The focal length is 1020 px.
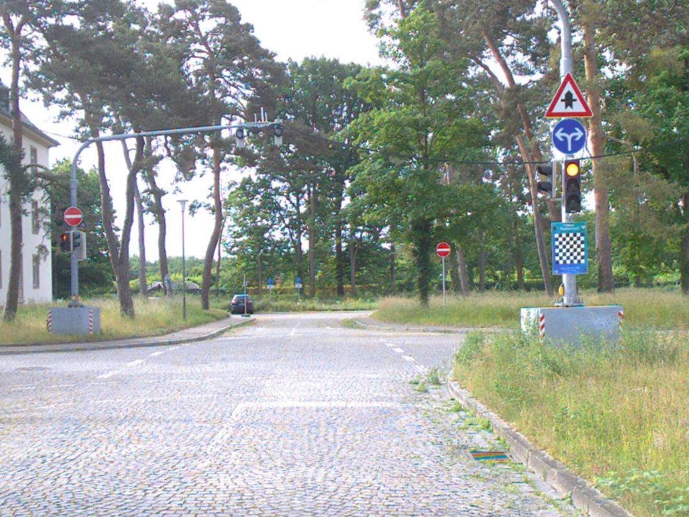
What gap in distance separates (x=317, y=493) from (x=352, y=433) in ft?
10.7

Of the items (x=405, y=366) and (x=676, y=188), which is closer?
(x=405, y=366)

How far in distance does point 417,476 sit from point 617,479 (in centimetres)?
177

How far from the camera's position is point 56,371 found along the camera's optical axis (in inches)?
841

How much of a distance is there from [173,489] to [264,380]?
9943 millimetres

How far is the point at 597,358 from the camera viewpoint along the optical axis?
14.0 metres

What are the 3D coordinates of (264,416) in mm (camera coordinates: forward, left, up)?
(12456, 974, -1840)

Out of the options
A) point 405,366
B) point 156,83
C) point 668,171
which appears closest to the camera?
point 405,366

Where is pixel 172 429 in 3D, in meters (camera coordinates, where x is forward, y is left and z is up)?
(11.42, 1.93, -1.83)

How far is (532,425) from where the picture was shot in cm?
1051

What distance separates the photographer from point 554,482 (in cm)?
868

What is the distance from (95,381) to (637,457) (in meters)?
12.9

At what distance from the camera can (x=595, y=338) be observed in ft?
50.6

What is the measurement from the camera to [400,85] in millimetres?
49323

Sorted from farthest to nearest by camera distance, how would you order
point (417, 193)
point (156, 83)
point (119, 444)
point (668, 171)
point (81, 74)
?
point (668, 171) → point (417, 193) → point (156, 83) → point (81, 74) → point (119, 444)

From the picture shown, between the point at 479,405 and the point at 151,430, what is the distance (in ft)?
13.7

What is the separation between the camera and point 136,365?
22.0 metres

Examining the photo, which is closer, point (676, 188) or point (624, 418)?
point (624, 418)

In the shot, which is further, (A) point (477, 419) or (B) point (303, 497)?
(A) point (477, 419)

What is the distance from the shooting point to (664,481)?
7078mm

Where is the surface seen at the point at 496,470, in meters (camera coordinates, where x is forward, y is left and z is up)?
(8.98, -1.35, -1.79)

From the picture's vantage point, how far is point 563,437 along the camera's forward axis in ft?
31.4

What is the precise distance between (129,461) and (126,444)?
1159 millimetres
